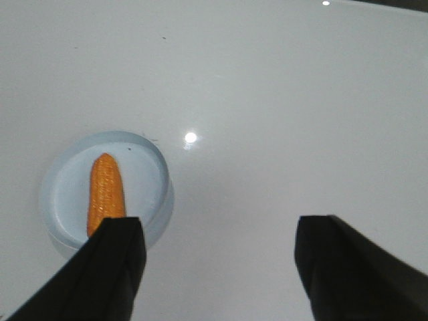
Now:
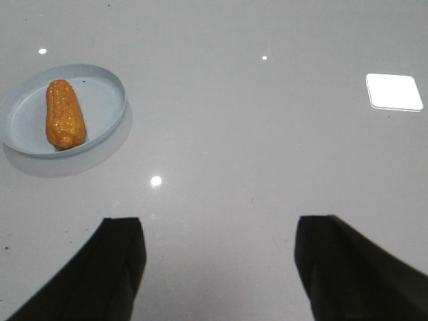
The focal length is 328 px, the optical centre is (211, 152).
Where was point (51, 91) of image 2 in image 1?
[96, 171]
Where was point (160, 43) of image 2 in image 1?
[212, 102]
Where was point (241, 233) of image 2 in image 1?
out of view
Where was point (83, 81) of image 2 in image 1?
[129, 149]
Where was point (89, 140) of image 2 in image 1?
hidden
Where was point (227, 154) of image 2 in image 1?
[267, 272]
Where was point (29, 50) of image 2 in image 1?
[75, 95]
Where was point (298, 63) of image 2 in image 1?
[362, 154]
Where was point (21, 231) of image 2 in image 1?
out of view
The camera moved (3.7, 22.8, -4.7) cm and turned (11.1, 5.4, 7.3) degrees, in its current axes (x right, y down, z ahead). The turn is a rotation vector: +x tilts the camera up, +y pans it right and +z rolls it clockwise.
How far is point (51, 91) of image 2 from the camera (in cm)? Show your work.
Same point in image 1: (96, 171)
Lens distortion: small
Without the rotation = (96, 171) rotated by (-11.1, -5.4, -7.3) degrees = (63, 256)
Shift in y = 256 - 91 = 165 px
Pixels from centre = 256 - 152 = 104 px
Depth = (focal length * move down - pixels from centre * move ahead) / shift = (328 * 22.8 - 104 * (-4.7)) / 165 = (7478.4 - (-488.8)) / 165 = 7967.2 / 165 = 48.3 cm
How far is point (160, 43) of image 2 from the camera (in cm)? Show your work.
Same point in image 1: (212, 102)
Lens distortion: small
Without the rotation = (212, 102) rotated by (-11.1, -5.4, -7.3) degrees = (179, 168)
Shift in y = 168 - 43 = 125 px
Pixels from centre = 168 - 152 = 16 px
Depth = (focal length * move down - pixels from centre * move ahead) / shift = (328 * 22.8 - 16 * (-4.7)) / 125 = (7478.4 - (-75.2)) / 125 = 7553.6 / 125 = 60.4 cm
